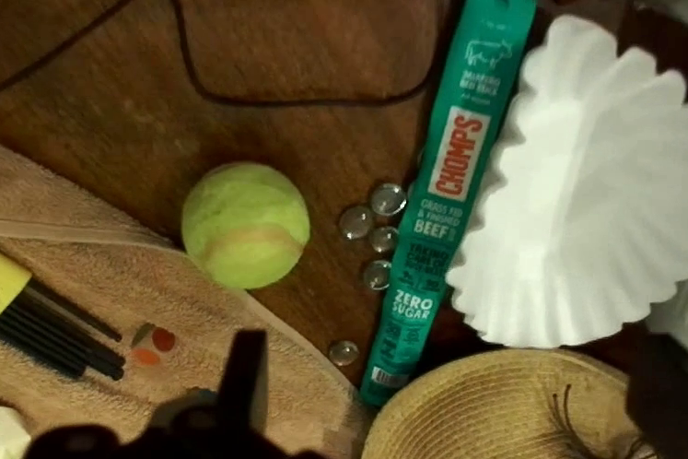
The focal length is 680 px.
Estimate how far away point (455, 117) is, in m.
0.332
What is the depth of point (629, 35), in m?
0.328
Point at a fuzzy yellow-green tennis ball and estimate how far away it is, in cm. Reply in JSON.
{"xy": [245, 214], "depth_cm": 31.3}
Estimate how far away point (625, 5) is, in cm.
31.7
